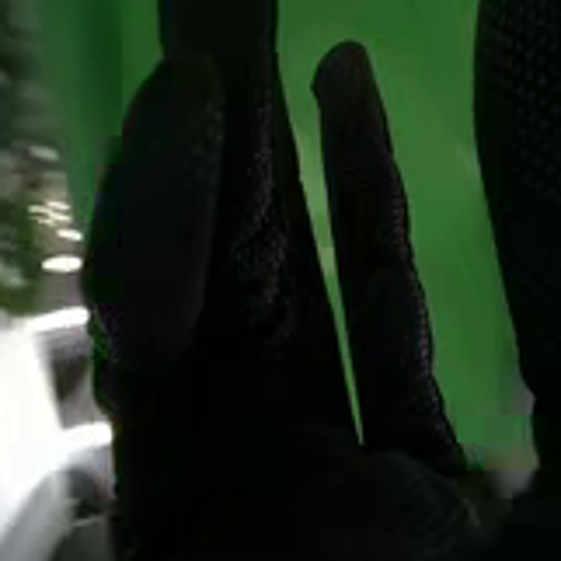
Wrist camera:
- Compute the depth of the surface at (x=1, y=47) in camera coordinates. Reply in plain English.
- 2.3 meters from the camera.
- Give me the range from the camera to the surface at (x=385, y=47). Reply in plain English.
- I'd say 1.2 meters.
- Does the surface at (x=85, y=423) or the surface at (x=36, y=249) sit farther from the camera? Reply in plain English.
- The surface at (x=85, y=423), I'd say.
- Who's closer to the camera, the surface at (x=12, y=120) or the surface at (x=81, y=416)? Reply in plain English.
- Closer: the surface at (x=12, y=120)
